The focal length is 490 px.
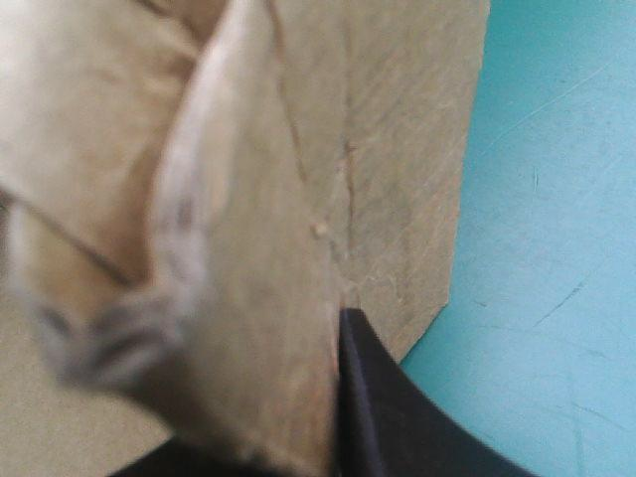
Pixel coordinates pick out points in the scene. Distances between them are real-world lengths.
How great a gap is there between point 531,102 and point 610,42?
0.154ft

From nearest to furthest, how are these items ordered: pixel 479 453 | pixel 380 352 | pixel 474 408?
pixel 479 453, pixel 380 352, pixel 474 408

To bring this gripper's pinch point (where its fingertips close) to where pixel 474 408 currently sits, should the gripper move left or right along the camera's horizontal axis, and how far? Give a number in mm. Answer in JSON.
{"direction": "right", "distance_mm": 58}

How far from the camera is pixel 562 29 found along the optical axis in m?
0.24

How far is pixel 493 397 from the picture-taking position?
18.8 centimetres

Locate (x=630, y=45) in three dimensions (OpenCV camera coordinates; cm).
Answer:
(14.5, -7.9, 22.9)

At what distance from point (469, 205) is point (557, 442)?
98 mm

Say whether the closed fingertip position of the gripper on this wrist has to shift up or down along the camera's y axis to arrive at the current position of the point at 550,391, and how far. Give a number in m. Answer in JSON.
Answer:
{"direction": "down", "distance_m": 0.033}

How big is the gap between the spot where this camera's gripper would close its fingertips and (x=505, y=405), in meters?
0.10

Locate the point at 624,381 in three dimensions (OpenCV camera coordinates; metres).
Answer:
(0.111, 0.060, 0.178)

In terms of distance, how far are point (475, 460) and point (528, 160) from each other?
0.602 feet

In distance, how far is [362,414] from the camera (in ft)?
0.25

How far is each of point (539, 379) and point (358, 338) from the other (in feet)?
0.39

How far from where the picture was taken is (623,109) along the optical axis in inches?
8.58

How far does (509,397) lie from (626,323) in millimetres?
52

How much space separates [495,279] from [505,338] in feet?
0.08

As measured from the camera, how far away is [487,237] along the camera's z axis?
0.21 meters

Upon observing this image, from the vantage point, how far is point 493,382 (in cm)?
19.0

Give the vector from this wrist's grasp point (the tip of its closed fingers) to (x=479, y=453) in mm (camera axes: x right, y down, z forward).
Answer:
(20, -1, -57)

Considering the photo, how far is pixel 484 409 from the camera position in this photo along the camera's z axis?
7.36 inches

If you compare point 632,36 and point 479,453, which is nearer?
point 479,453

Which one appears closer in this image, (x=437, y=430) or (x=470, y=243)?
(x=437, y=430)

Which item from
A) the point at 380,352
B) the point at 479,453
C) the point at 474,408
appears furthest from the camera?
the point at 474,408

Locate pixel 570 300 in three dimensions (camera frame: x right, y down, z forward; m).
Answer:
(0.099, 0.033, 0.194)

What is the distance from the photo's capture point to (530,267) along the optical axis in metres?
0.20

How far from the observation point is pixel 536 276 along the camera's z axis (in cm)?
20.1
